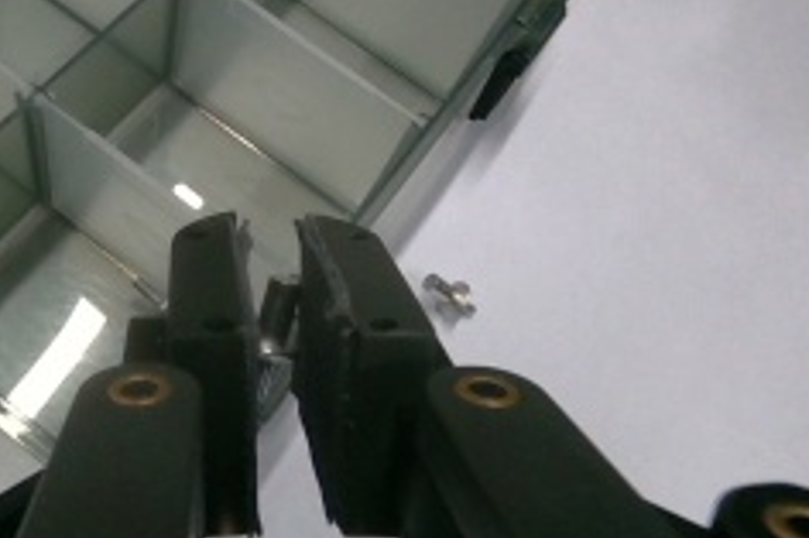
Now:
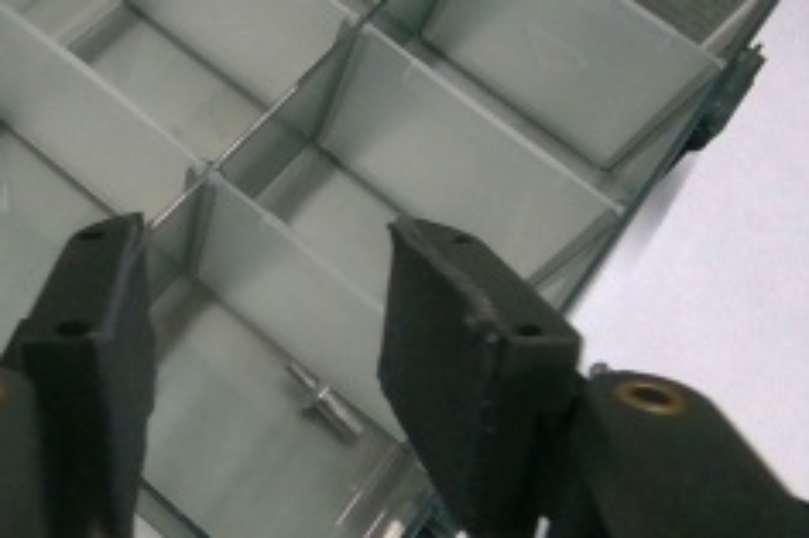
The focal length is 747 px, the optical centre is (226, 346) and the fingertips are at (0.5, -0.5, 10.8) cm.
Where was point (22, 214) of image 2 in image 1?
out of view
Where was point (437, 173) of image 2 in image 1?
[269, 96]
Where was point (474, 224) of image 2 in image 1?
[311, 148]
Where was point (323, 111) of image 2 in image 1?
[169, 46]
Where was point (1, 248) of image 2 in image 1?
out of view
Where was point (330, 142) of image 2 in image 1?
[181, 77]
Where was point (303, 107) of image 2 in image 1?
[147, 42]
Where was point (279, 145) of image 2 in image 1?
[120, 77]
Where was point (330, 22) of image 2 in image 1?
out of view
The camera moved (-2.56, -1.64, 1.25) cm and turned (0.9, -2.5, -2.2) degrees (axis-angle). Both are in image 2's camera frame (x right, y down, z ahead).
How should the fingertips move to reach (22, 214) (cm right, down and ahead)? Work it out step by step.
Match in image 1: out of view, so can't triangulate
Depth ≈ 16.9 cm
Right of the camera = (x − centre x) × depth / focal length = (22 − 226) × 16.9 / 747 = -4.6 cm
Down from the camera = (y − centre y) × depth / focal length = (214 − 346) × 16.9 / 747 = -3.0 cm
Offset = (right, down, depth) − fingertips = (-4.6, -3.0, 16.9) − (0.5, -0.5, 10.8) = (-5.1, -2.5, 6.1) cm
Between the fingers? no
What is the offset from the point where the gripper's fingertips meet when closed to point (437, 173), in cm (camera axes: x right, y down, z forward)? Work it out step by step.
Match in image 1: (269, 96)
Lens distortion: small
With the camera's turn undone = (269, 96) rotated by (-0.9, 2.5, 2.2) degrees = (311, 111)
Shift in x = 311 − 437 = -126 px
Pixels from centre = 311 − 226 = 85 px
Depth = (focal length × move right − pixels from centre × move ahead) / shift = (747 × (-2.56) − 85 × 1.25) / (-126) = (-1912.32 − 106.25) / (-126) = -2018.57 / (-126) = 16.0 cm
Right of the camera = (x − centre x) × depth / focal length = (437 − 226) × 16.0 / 747 = 4.5 cm
Down from the camera = (y − centre y) × depth / focal length = (173 − 346) × 16.0 / 747 = -3.7 cm
Offset = (right, down, depth) − fingertips = (4.5, -3.7, 16.0) − (0.5, -0.5, 10.8) = (4.0, -3.2, 5.2) cm
Between the fingers? no
